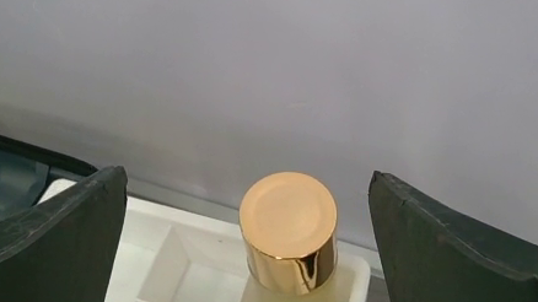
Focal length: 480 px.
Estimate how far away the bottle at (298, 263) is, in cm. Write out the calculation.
True size ≈ 3.8 cm
Edges: (248, 263), (335, 264)
Apparent size = √((335 - 248)² + (264 - 263)²) = 87 px
Depth = focal length · true size / apparent size = 480 · 3.8 / 87 = 21.0 cm
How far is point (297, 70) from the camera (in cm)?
40.1
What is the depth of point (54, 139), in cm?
68.7
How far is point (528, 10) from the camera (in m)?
0.288
